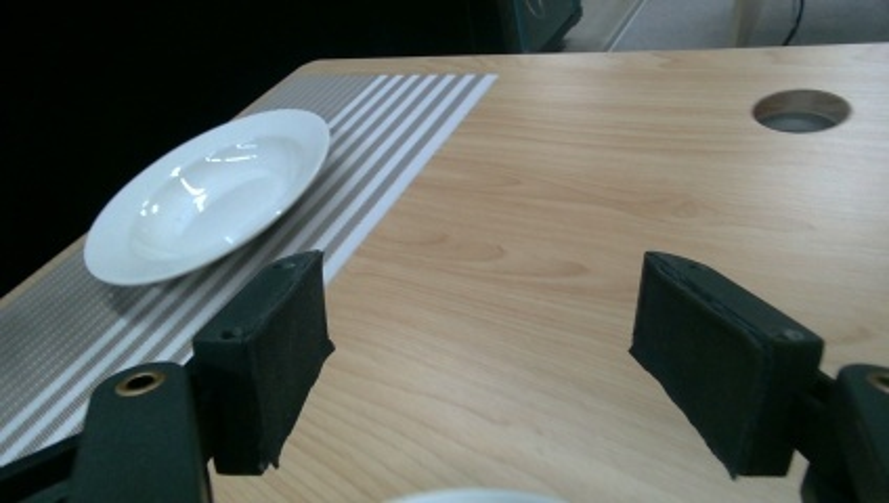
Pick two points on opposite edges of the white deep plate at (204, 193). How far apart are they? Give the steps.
True span ≈ 20.7 cm
Opposite edges: (92, 274), (324, 119)
Span in the image = √((324 - 92)² + (274 - 119)²) = 279 px
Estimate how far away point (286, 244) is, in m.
0.342
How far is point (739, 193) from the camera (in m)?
0.256
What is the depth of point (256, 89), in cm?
125.6
